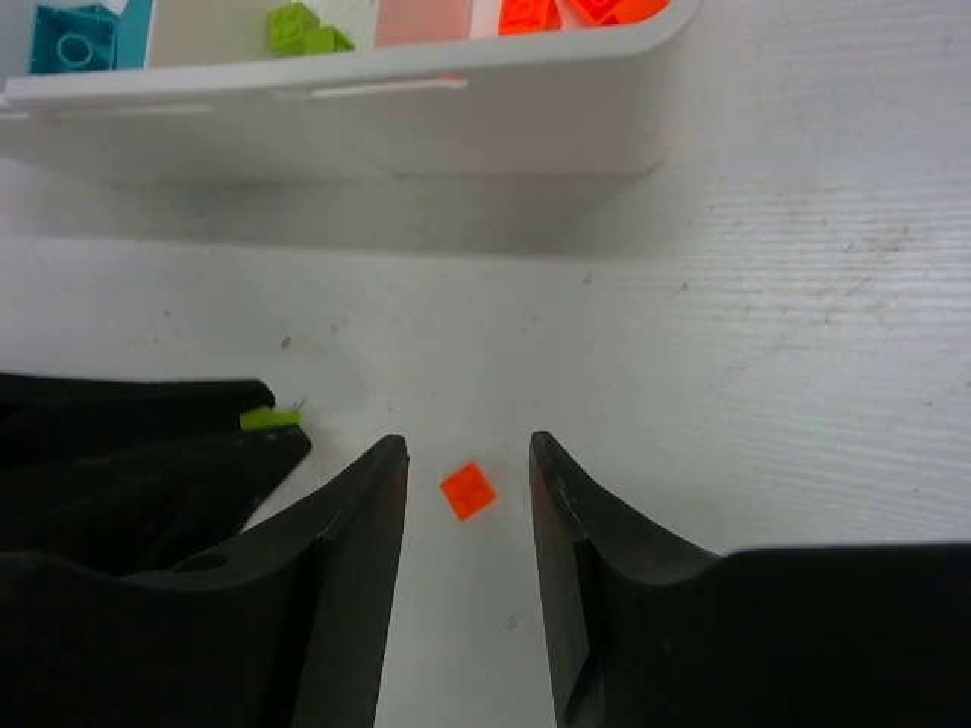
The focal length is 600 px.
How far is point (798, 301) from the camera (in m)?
0.19
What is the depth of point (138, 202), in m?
0.29
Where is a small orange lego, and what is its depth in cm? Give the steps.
Pixel: (466, 489)
Edge pixels: (455, 472), (479, 509)
Apparent size = sqrt((479 - 455)**2 + (509 - 472)**2) = 44 px
Physical size ~ 1.6 cm
Depth = focal length * physical size / apparent size = 600 * 1.6 / 44 = 21.8 cm
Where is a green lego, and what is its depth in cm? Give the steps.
Pixel: (292, 21)
Edge pixels: (269, 28), (317, 28)
Apparent size = 317 - 269 = 48 px
Physical size ~ 1.9 cm
Depth = focal length * physical size / apparent size = 600 * 1.9 / 48 = 23.8 cm
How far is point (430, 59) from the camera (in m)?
0.13
